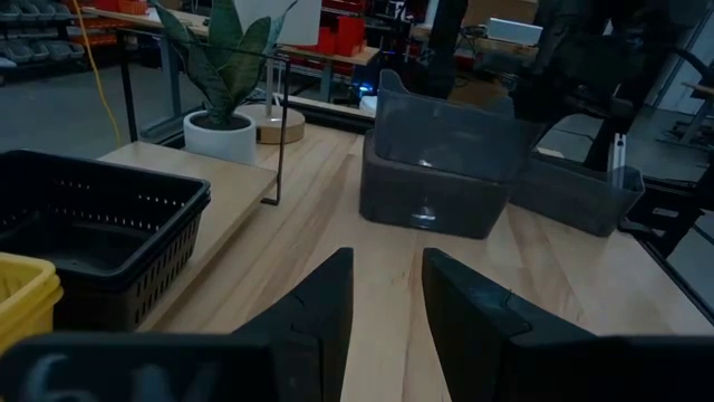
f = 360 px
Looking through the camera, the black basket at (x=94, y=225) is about 32 cm away.
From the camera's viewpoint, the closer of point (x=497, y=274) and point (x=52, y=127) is point (x=497, y=274).
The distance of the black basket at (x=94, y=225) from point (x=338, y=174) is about 34 cm.
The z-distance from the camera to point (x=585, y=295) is 41 cm.
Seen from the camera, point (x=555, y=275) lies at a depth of 44 cm.
